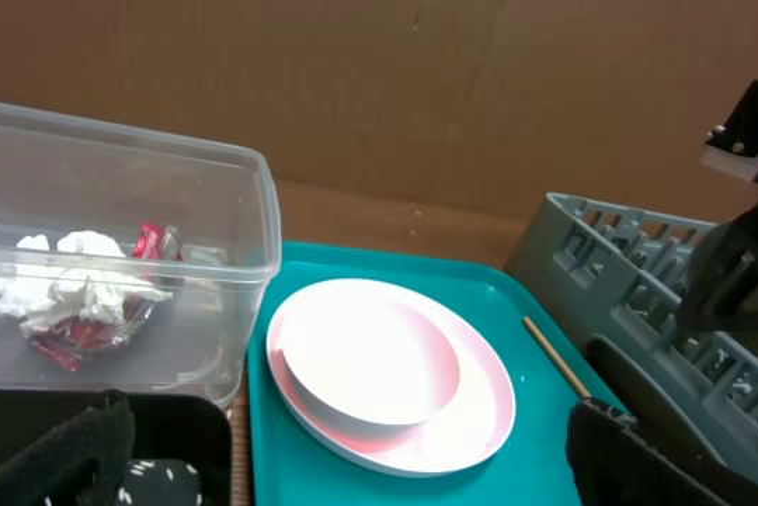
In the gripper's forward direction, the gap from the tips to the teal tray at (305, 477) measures 107 millimeters.
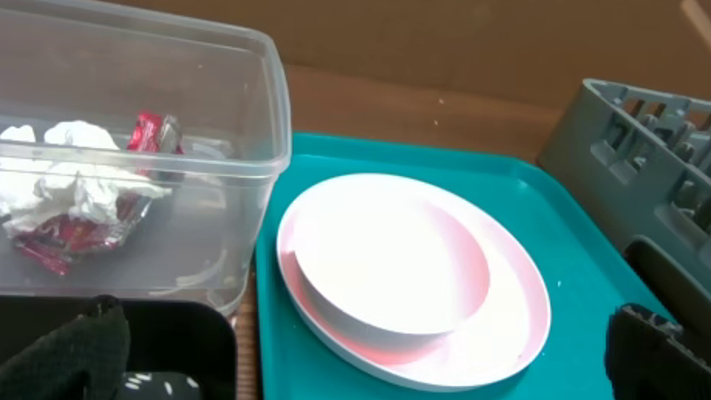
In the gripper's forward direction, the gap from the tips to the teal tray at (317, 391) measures 106 millimeters.
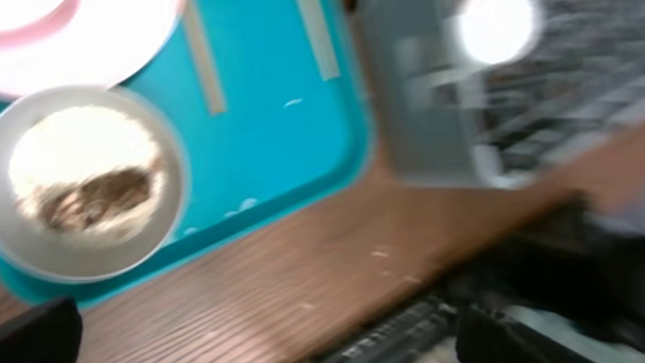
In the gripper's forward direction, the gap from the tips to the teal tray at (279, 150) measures 240 millimeters.
